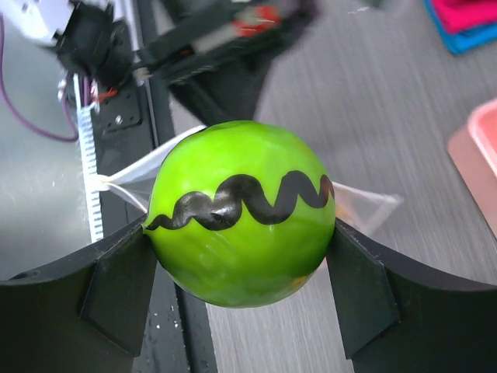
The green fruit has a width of 2.9 in.
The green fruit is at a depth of 4.1 in.
